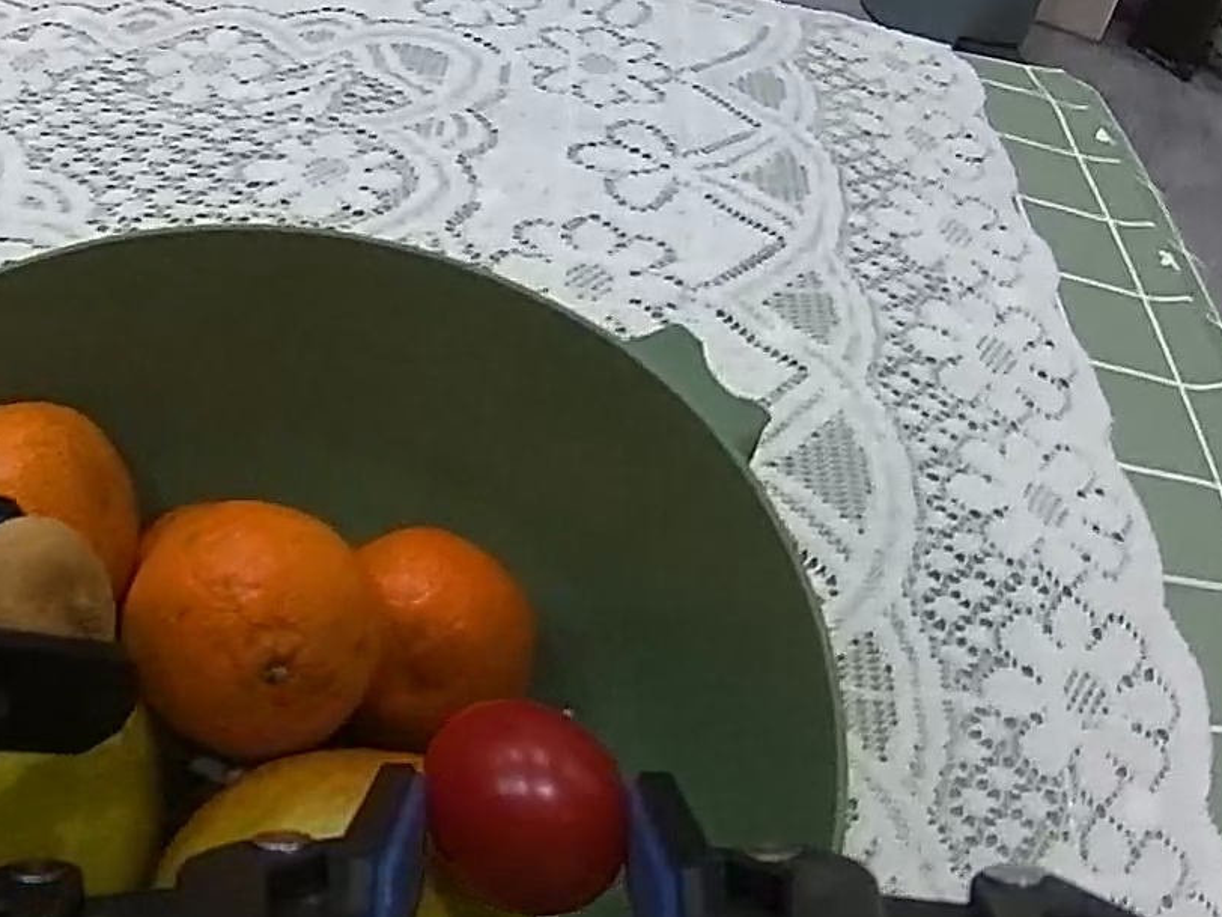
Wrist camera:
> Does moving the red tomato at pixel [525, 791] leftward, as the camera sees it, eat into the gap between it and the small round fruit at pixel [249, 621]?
yes
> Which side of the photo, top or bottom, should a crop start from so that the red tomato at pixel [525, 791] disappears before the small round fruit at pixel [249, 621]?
bottom
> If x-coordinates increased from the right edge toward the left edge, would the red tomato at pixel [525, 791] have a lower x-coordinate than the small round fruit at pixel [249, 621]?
yes
